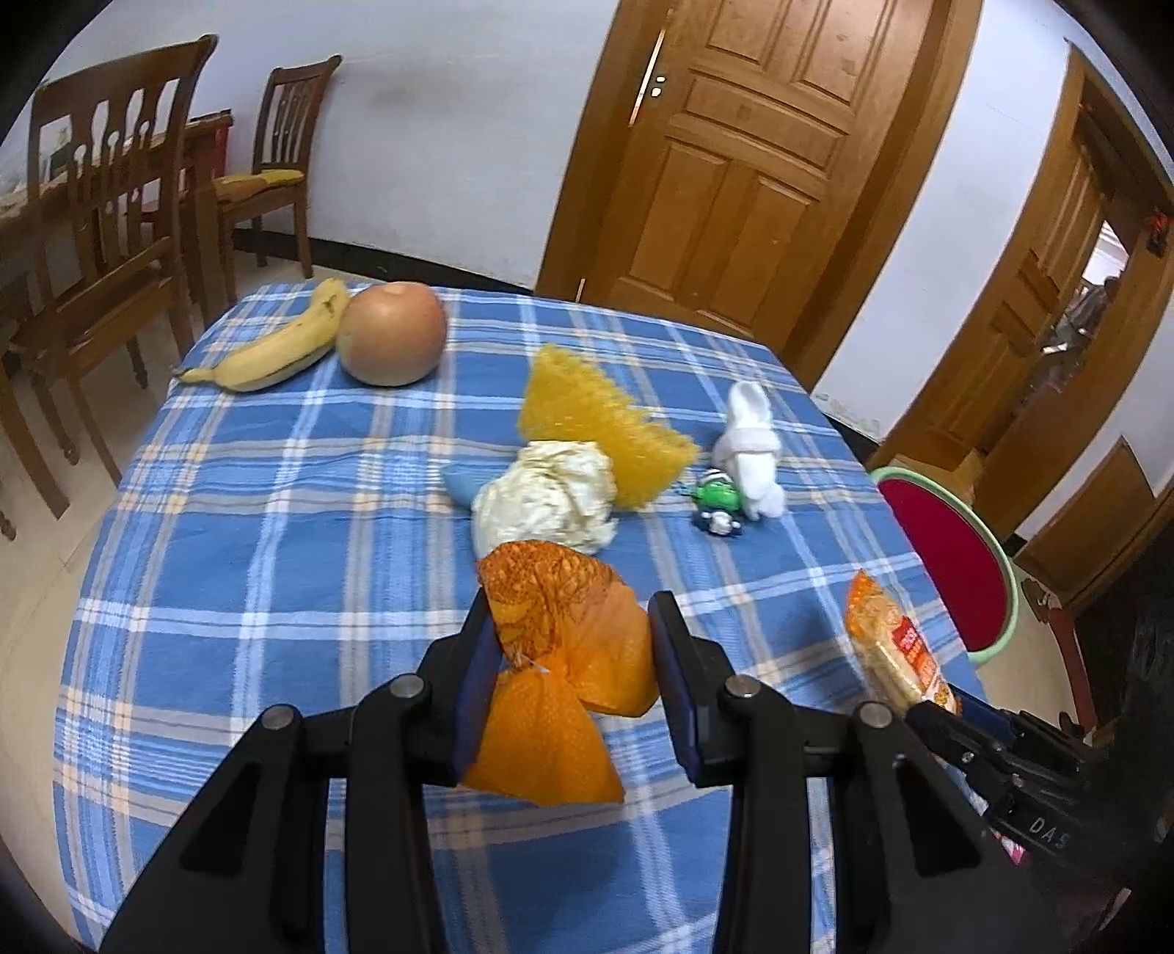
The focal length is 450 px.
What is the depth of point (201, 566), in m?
0.152
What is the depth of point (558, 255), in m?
1.307
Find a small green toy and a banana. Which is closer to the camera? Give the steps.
Small green toy: at (715, 494), depth: about 25.5 cm
Banana: at (271, 359), depth: about 22.3 cm
Compare the depths: 22.3 < 25.5
Answer: banana
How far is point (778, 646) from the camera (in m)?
0.211
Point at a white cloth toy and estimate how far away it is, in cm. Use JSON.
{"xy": [748, 452], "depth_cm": 26.6}
